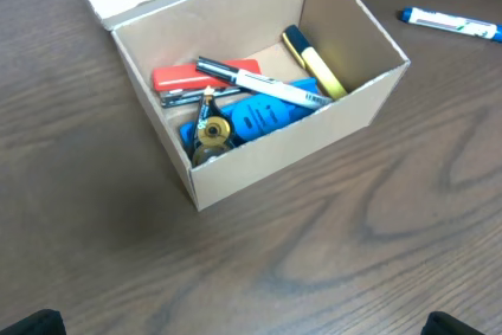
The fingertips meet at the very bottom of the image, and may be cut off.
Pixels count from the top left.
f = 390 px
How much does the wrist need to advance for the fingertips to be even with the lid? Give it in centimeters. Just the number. 38.8
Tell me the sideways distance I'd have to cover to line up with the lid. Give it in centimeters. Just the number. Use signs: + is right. -12.6
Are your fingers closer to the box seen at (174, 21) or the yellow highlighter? box
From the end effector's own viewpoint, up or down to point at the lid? up
